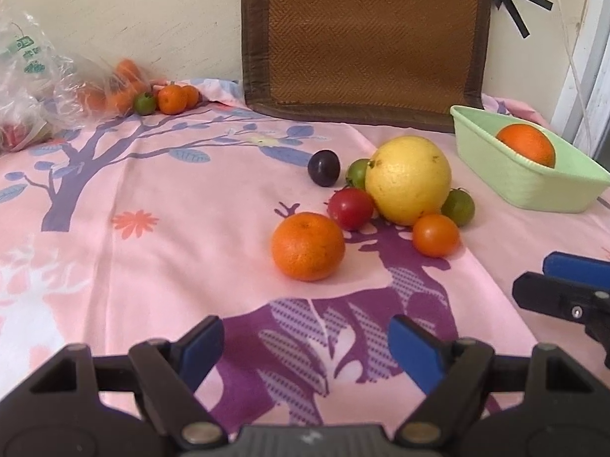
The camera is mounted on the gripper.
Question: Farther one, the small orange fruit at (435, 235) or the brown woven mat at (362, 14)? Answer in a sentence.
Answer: Of the small orange fruit at (435, 235) and the brown woven mat at (362, 14), the one sitting further away is the brown woven mat.

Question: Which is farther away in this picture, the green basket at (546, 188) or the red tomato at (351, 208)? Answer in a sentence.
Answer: Of the green basket at (546, 188) and the red tomato at (351, 208), the more distant from the viewpoint is the green basket.

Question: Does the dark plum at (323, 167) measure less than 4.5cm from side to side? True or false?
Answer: True.

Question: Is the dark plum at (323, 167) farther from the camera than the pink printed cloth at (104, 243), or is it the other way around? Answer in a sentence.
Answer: Checking the dark plum at (323, 167) against the pink printed cloth at (104, 243), the farther from the camera turns out to be the dark plum.

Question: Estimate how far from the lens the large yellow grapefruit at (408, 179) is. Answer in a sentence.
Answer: The large yellow grapefruit at (408, 179) lies at roughly 23.3cm from the camera.

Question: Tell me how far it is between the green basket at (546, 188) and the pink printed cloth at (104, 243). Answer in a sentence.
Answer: The straight-line distance between the green basket at (546, 188) and the pink printed cloth at (104, 243) is 36.8cm.

